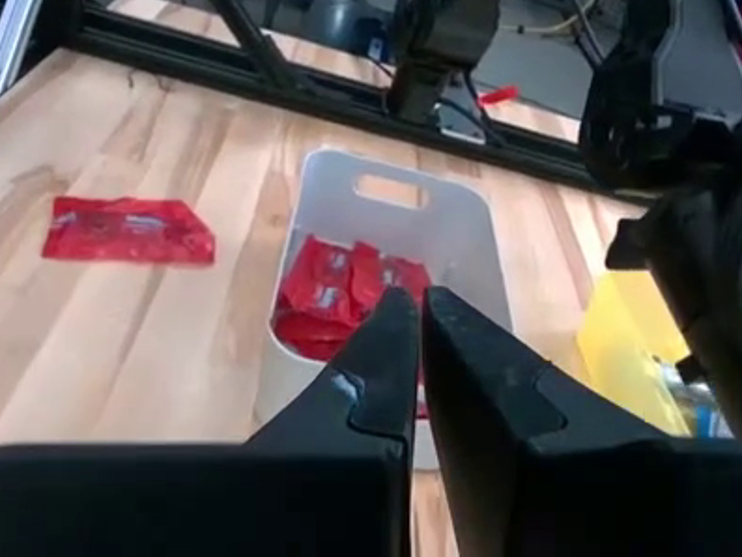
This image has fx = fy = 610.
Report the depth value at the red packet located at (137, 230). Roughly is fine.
Around 42 centimetres.
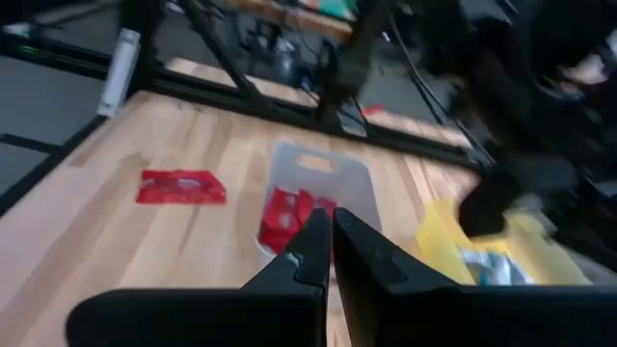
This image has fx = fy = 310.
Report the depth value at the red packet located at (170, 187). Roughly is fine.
Around 41 centimetres.
